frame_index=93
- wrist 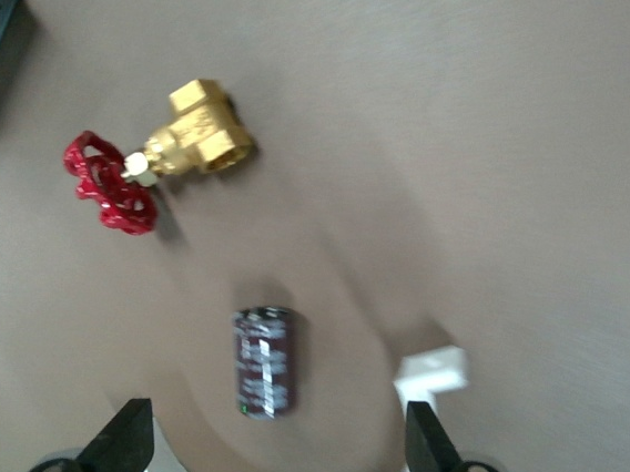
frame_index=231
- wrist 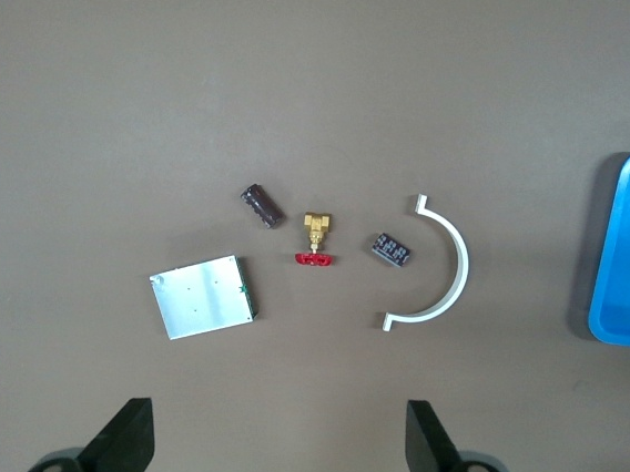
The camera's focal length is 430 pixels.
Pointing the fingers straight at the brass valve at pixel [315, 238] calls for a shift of 22 mm to the right and 56 mm up.
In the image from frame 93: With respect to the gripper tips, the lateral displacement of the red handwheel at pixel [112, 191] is 75 mm to the left.
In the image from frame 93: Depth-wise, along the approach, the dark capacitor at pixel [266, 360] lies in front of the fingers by 31 mm.
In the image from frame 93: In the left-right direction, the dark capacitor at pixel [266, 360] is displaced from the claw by 8 mm to the left.
